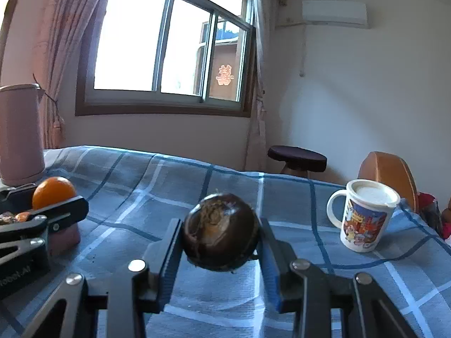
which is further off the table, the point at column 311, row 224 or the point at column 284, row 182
The point at column 284, row 182.
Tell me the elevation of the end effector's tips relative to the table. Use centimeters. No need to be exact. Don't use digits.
Eleven centimetres.
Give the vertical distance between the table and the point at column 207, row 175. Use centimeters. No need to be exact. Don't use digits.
Four centimetres.
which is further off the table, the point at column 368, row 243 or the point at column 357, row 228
The point at column 357, row 228.
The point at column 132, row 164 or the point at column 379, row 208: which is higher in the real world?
The point at column 379, row 208.
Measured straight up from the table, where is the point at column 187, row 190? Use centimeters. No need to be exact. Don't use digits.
Two centimetres.
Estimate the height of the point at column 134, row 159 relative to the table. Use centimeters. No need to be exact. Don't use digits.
Five centimetres.
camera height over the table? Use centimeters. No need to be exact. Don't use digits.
Eighteen centimetres.
